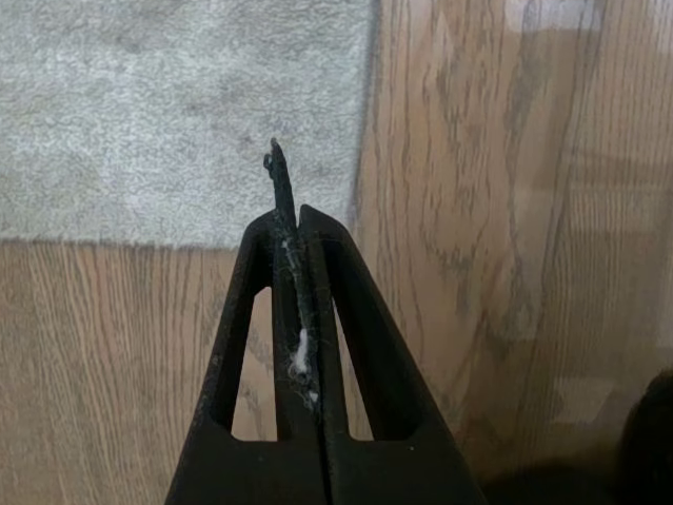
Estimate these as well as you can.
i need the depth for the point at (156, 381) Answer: Looks like 524 millimetres.
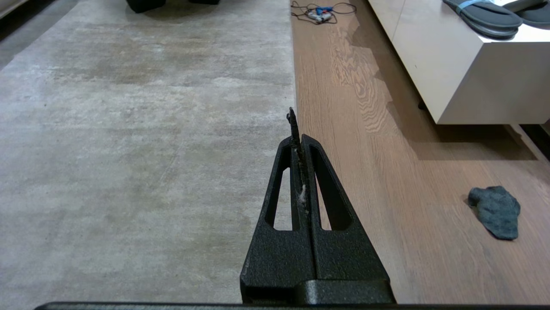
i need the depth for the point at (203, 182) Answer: Looks like 919 millimetres.
